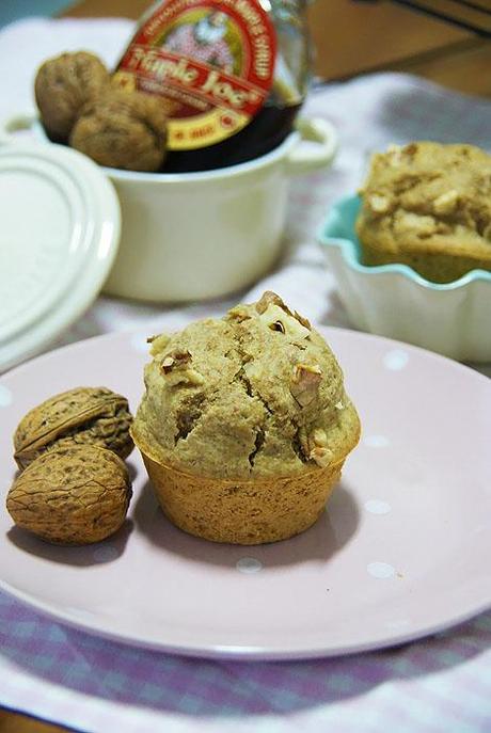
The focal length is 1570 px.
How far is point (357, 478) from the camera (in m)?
0.53
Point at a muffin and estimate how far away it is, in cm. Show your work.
Position in the image: (244, 425)
Edges: (234, 542), (266, 292)
Apparent size = √((266 − 234)² + (542 − 292)²) = 252 px
Actual size ≈ 7.9 cm
Depth = focal length × actual size / apparent size = 1570 × 7.9 / 252 = 49.2 cm
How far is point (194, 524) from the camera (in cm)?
50.2
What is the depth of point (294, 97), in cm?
69.4
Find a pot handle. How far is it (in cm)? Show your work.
Position in the image: (315, 150)
Edges: (296, 175), (326, 120)
Apparent size = √((326 − 296)² + (175 − 120)²) = 63 px
Actual size ≈ 2.8 cm
Depth = focal length × actual size / apparent size = 1570 × 2.8 / 63 = 69.8 cm
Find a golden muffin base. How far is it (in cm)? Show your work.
Position in the image: (241, 503)
Edges: (158, 500), (325, 503)
Apparent size = √((325 − 158)² + (503 − 500)²) = 167 px
Actual size ≈ 5.3 cm
Depth = focal length × actual size / apparent size = 1570 × 5.3 / 167 = 49.8 cm
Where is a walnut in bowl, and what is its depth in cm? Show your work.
Position in the image: (122, 130)
Edges: (75, 124), (165, 138)
Apparent size = √((165 − 75)² + (138 − 124)²) = 91 px
Actual size ≈ 3.8 cm
Depth = focal length × actual size / apparent size = 1570 × 3.8 / 91 = 65.6 cm
